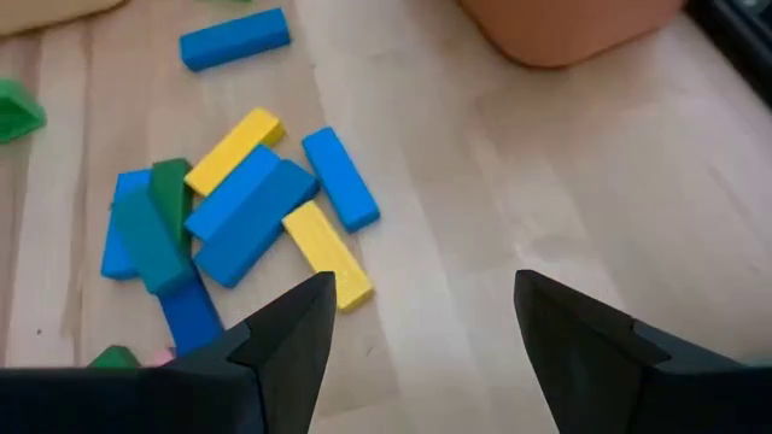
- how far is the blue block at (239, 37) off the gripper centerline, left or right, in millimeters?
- I'd say 134 millimeters to the left.
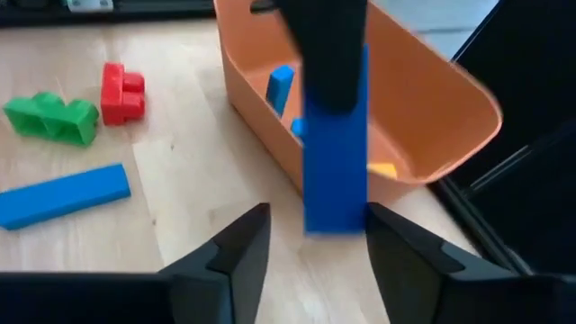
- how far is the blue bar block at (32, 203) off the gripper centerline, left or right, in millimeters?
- I'd say 216 millimeters to the left.
